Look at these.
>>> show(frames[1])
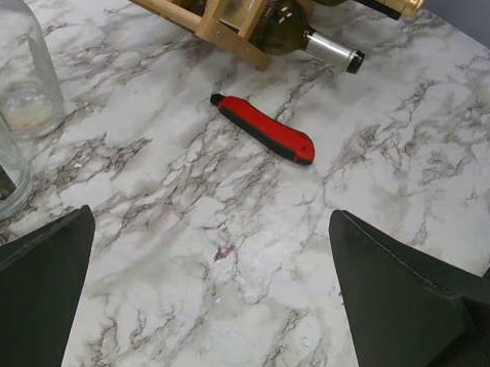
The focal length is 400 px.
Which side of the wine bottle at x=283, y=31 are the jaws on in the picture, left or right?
left
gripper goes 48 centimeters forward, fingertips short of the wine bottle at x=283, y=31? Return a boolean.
false
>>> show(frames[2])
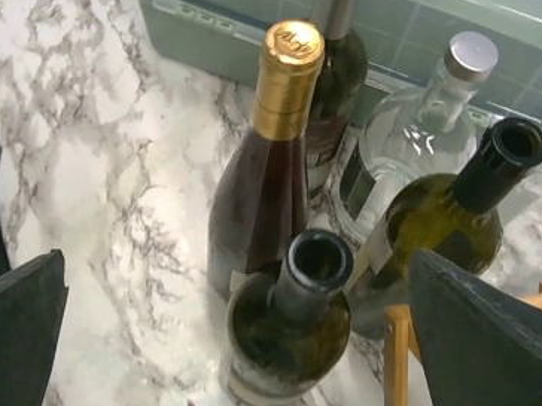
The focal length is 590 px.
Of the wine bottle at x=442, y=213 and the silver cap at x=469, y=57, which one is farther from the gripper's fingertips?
the silver cap
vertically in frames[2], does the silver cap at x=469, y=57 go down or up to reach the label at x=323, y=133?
down
